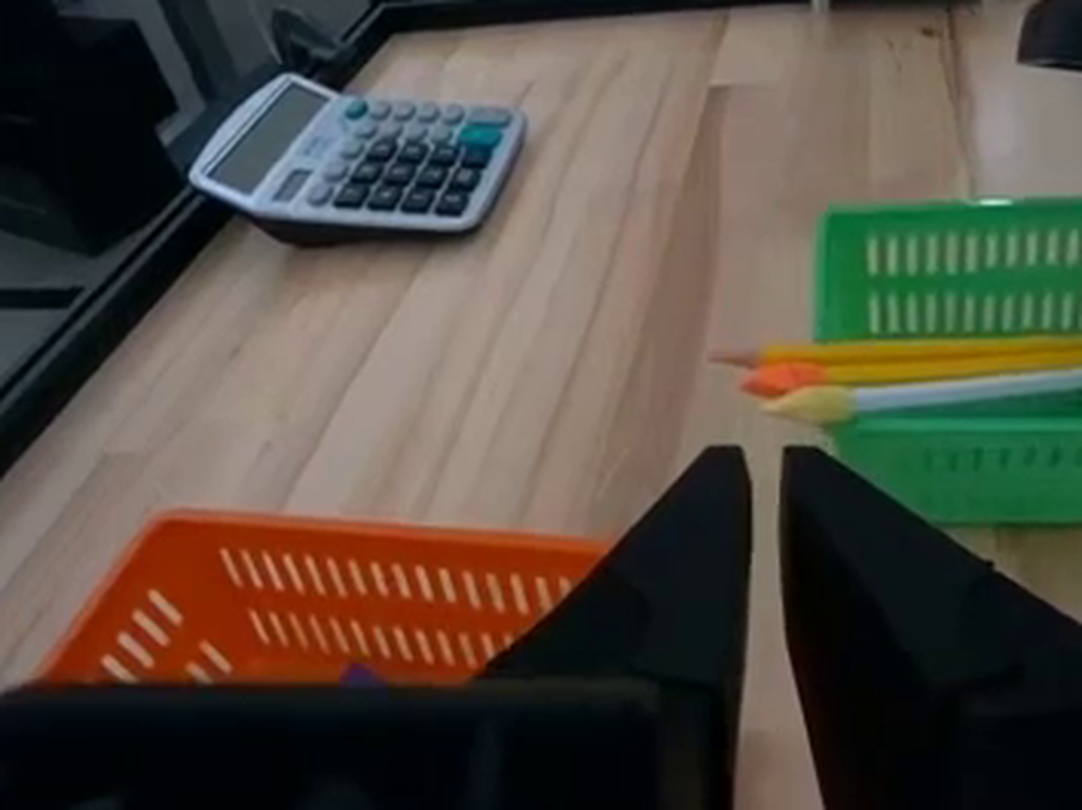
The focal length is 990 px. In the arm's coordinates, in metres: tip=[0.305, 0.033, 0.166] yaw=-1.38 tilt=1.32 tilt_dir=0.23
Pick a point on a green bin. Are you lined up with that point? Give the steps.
Green bin: pixel (1080, 460)
Where the gripper would land if lowered vertically: below the picture
Offset right in the picture ~ 0.082 m
Offset up in the picture ~ 0.123 m
Picture right, in the arm's axes = (cos(yaw), sin(yaw)) = (cos(-1.38), sin(-1.38)) = (0.190, -0.982)
Picture up, in the arm's axes = (-sin(yaw), cos(yaw)) = (0.982, 0.190)
Move = offset right * picture right + offset up * picture up = 0.082 * (0.190, -0.982) + 0.123 * (0.982, 0.190) = (0.136, -0.057) m
New position = tip + move = (0.305, 0.033) + (0.136, -0.057) = (0.441, -0.024) m
Distance to move = sqrt(0.136**2 + (-0.057)**2) = 0.147 m
Lined up (within 0.02 m)? 0.147 >= 0.02, so no
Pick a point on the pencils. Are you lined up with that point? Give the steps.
Pencils: pixel (988, 368)
Where the gripper would land if lowered vertically: below the picture
Offset right in the picture ~ 0.069 m
Offset up in the picture ~ 0.170 m
Picture right, in the arm's axes = (cos(yaw), sin(yaw)) = (cos(-1.38), sin(-1.38)) = (0.190, -0.982)
Picture up, in the arm's axes = (-sin(yaw), cos(yaw)) = (0.982, 0.190)
Move = offset right * picture right + offset up * picture up = 0.069 * (0.190, -0.982) + 0.170 * (0.982, 0.190) = (0.180, -0.035) m
New position = tip + move = (0.305, 0.033) + (0.180, -0.035) = (0.485, -0.002) m
Distance to move = sqrt(0.180**2 + (-0.035)**2) = 0.183 m
Lined up (within 0.02 m)? 0.183 >= 0.02, so no
